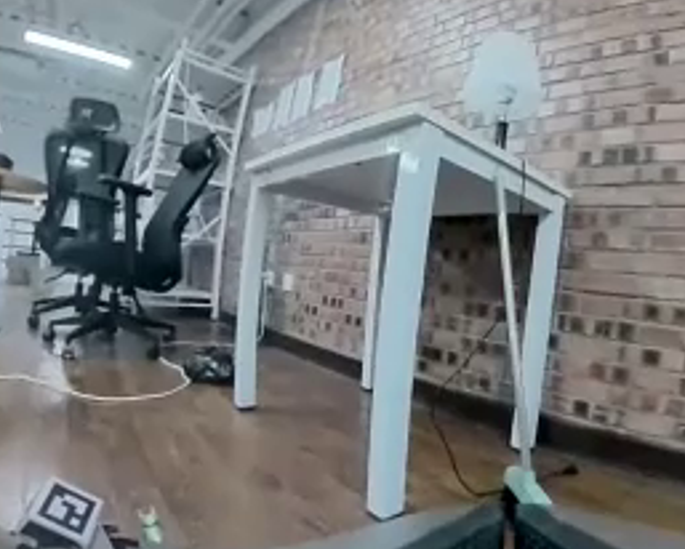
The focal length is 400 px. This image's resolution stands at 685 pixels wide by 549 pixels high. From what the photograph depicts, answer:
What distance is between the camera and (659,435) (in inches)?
27.06

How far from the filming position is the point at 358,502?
747 mm

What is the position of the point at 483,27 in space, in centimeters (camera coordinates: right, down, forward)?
(44.6, -92.4, 130.3)

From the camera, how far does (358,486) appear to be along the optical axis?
81.3 centimetres

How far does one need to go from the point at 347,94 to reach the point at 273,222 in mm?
848

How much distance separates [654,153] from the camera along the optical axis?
0.768 m

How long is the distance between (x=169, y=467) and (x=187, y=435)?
0.173 m

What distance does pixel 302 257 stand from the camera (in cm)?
212.0

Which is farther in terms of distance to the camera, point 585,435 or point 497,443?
point 497,443

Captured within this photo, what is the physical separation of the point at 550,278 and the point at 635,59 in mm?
675

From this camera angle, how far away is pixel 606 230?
0.863 meters

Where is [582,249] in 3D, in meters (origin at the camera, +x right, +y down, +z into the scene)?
(0.614, -0.076, 0.917)

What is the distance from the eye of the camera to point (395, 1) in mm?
1785

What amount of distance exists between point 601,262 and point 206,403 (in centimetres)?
123.3

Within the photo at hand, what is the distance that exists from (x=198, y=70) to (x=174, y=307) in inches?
66.24

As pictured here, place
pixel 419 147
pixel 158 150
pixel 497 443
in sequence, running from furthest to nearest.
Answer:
pixel 158 150
pixel 497 443
pixel 419 147

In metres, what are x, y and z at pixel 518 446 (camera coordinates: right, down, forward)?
(0.435, 0.463, 0.930)

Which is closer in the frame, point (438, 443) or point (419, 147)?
point (419, 147)

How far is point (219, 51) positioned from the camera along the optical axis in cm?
411.0

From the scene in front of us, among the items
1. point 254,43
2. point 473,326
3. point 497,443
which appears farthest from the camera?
point 254,43

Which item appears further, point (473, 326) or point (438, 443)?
point (473, 326)

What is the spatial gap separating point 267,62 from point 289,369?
2.326 metres

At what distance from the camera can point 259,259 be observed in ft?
4.159
